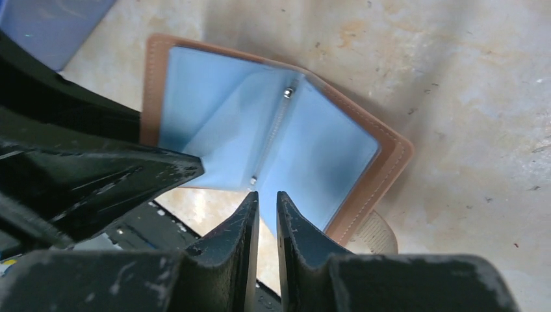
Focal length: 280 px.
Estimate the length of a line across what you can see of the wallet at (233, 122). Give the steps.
Actual size ≈ 13.0 cm
Endpoints: (145, 76), (379, 198)
Apparent size = √((379 - 145)² + (198 - 76)²) = 264 px
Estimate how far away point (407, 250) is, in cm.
16.3
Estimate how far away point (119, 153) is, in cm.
13.8
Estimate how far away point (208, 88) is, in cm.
14.7
